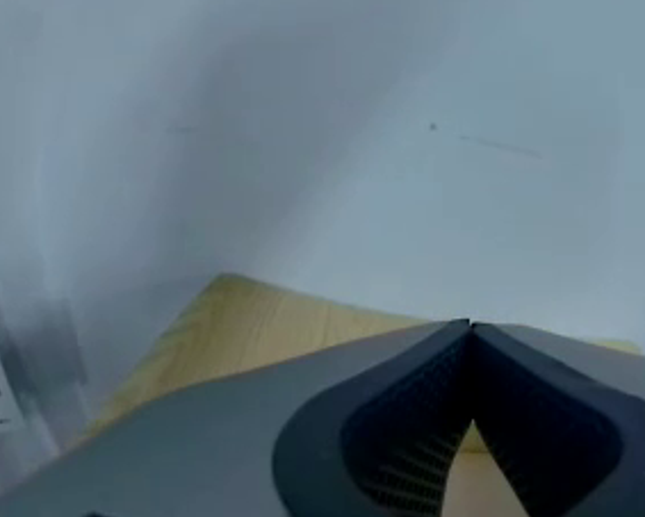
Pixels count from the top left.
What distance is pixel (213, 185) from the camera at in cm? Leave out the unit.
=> 43.0
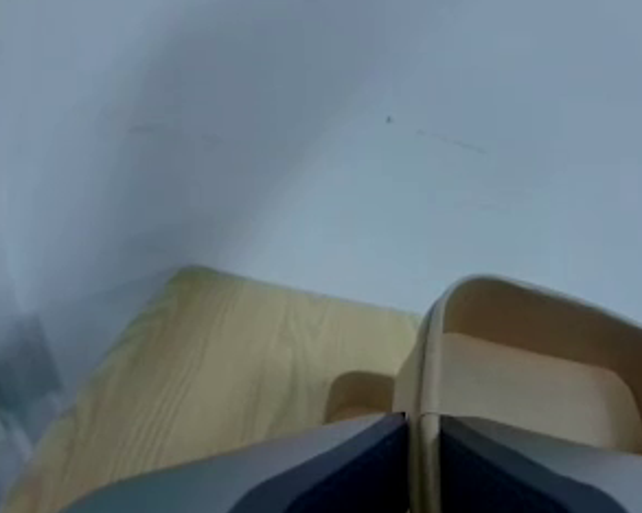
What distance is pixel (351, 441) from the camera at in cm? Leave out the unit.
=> 8.6
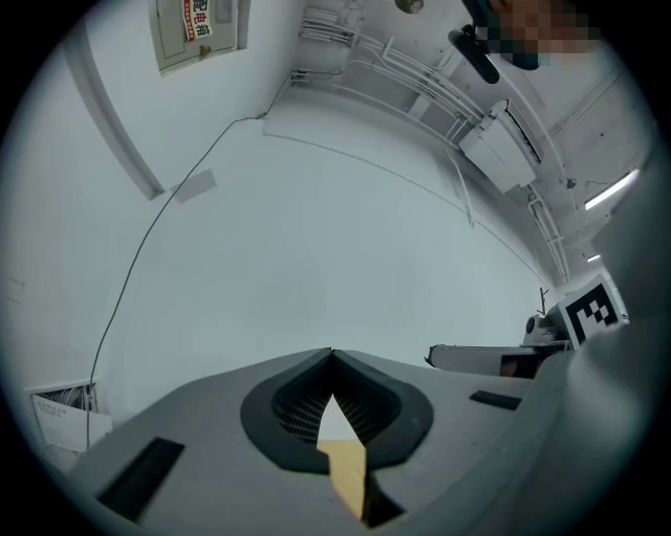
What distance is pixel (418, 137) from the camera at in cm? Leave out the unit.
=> 123.7
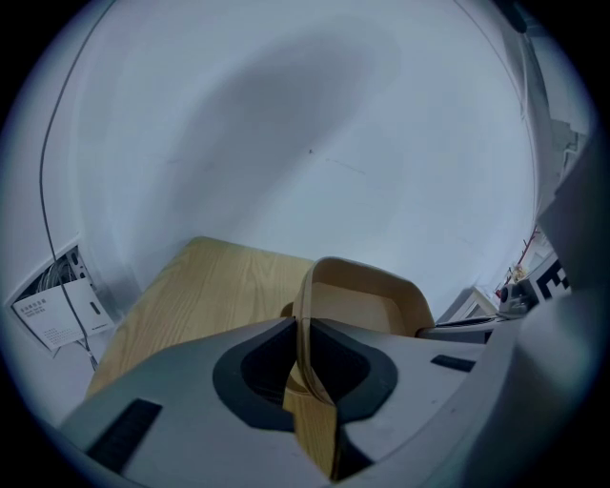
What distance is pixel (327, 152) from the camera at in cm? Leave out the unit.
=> 25.4
